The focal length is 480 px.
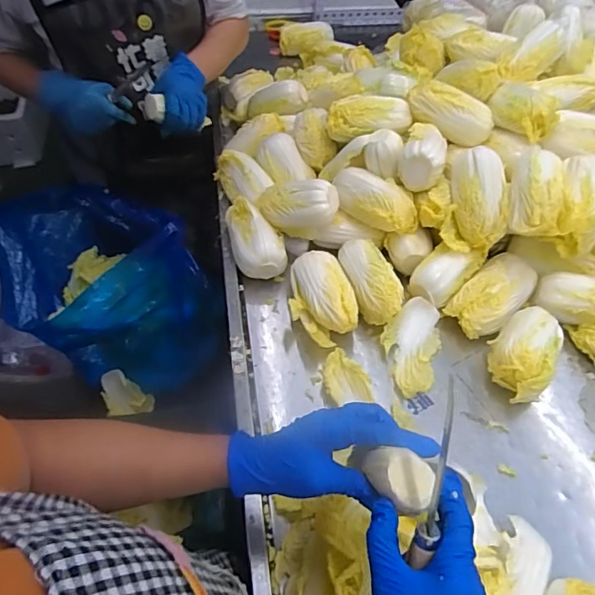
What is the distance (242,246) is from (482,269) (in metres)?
0.37

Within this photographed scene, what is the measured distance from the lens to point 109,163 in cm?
100.8

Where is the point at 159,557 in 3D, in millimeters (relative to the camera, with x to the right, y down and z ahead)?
(-78, 148, 271)

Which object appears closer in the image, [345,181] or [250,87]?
[345,181]

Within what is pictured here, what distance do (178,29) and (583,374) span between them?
0.86m

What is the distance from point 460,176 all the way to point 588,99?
1.065 feet

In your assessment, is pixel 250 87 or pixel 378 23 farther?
pixel 378 23

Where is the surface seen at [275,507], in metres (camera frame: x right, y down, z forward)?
(-0.025, 0.241, 0.545)

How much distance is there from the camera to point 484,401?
0.65 metres

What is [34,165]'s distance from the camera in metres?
2.45

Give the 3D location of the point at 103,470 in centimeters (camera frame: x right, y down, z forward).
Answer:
(-16.1, 14.3, 39.4)

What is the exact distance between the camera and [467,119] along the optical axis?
2.542 ft

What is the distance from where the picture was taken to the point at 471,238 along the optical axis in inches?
27.62

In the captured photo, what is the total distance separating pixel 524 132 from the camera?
75.9 centimetres

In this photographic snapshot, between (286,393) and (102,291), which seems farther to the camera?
(102,291)

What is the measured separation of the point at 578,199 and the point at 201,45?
732 mm

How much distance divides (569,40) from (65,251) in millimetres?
1085

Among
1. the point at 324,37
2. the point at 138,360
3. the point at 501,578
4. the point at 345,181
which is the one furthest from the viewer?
the point at 324,37

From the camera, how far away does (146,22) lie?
0.80 metres

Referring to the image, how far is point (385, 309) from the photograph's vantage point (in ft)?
2.21

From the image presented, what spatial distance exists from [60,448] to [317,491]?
214mm

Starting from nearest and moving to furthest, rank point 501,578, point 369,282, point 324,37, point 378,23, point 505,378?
point 501,578 < point 505,378 < point 369,282 < point 324,37 < point 378,23

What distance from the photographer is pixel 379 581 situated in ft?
1.06
